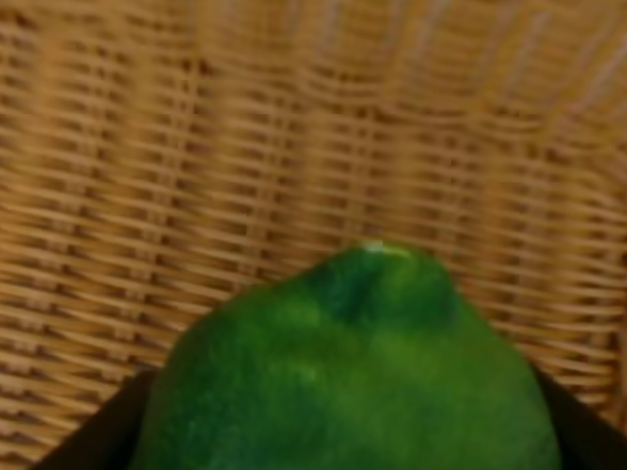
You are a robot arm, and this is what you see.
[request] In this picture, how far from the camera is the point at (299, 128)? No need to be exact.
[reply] Depth: 23 cm.
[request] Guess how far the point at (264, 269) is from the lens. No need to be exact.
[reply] About 22 cm from the camera.
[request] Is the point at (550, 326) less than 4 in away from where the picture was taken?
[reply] no
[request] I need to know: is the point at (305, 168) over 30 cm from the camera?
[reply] no
